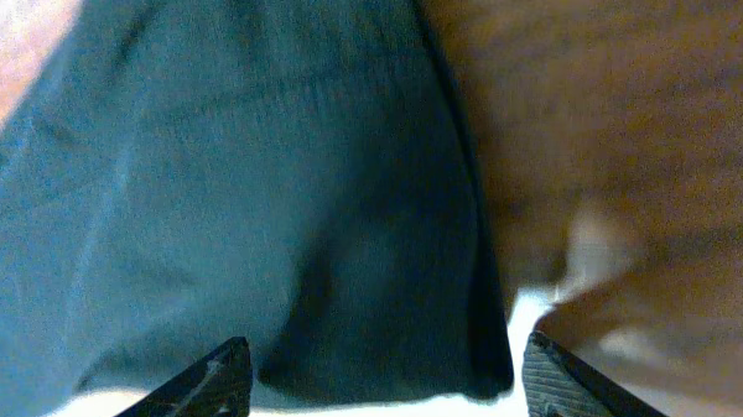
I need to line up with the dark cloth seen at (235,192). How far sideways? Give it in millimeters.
44 mm left.
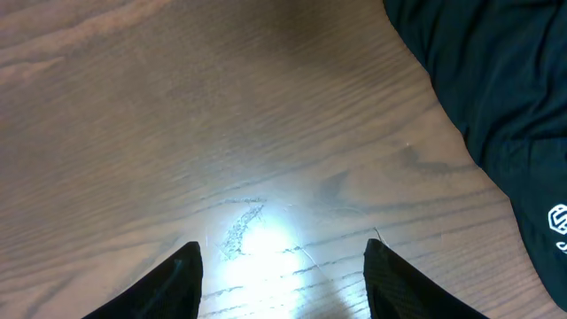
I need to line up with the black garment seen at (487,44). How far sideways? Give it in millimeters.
158 mm right.
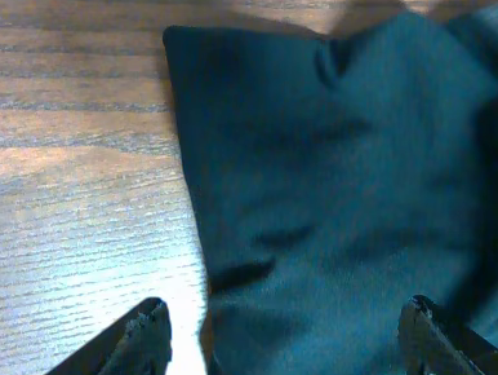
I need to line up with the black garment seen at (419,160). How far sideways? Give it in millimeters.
69 mm right.
